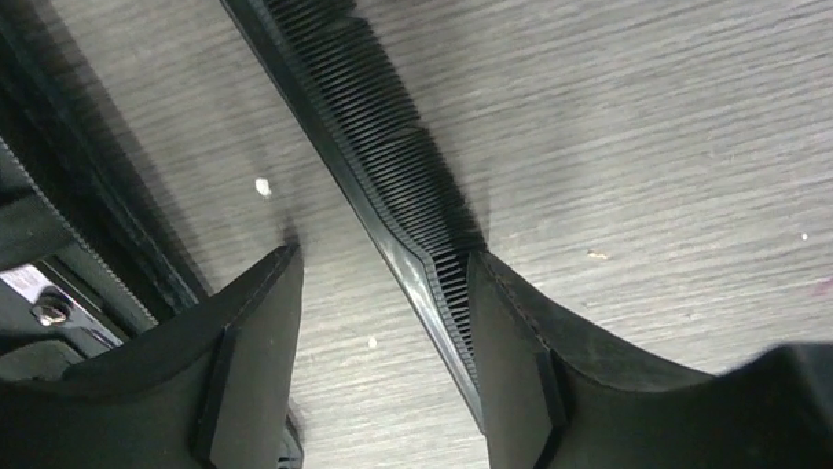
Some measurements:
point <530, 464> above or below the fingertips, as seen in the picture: below
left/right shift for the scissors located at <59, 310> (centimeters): 7.8 to the left
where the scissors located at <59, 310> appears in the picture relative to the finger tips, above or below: below
